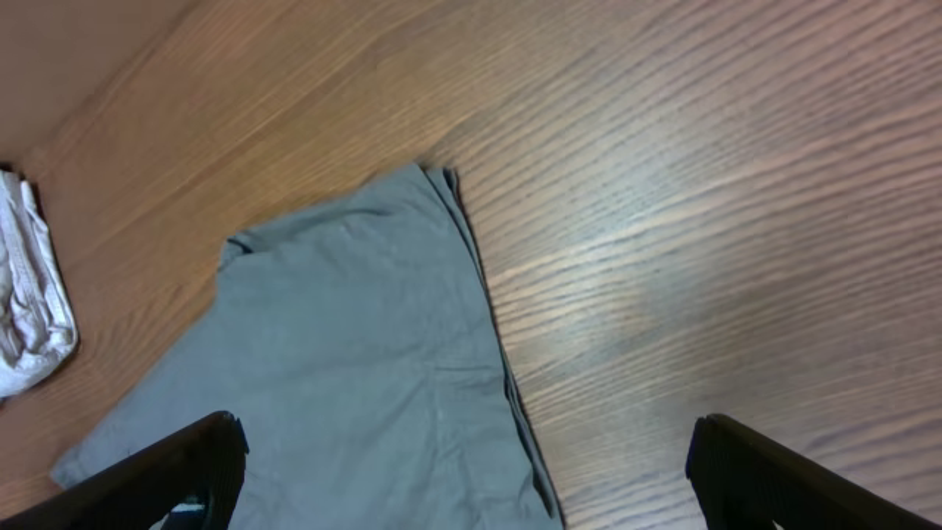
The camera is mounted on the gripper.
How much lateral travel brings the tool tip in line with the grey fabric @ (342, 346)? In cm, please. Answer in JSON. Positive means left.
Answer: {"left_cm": 11.0}
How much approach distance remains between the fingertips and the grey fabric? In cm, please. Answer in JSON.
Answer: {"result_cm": 27.4}
